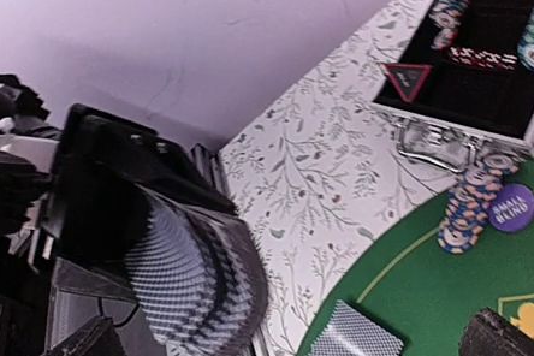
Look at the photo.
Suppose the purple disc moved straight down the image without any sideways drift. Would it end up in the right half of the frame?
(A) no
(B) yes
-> (B)
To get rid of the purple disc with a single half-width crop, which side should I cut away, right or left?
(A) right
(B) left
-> (A)
